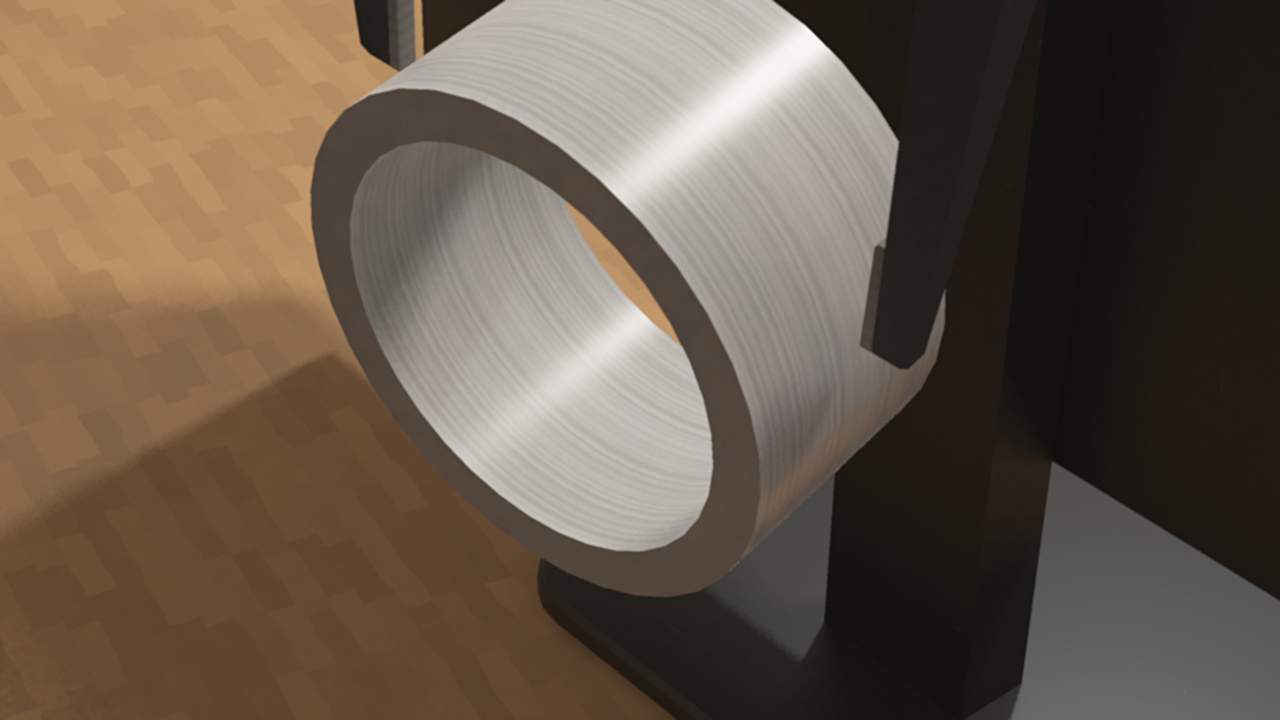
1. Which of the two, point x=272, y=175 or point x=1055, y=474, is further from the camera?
point x=272, y=175
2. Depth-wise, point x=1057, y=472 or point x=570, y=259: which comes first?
point x=570, y=259
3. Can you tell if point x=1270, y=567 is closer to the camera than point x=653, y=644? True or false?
true
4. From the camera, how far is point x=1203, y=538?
61.5 centimetres
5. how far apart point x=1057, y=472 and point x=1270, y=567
17.5 centimetres
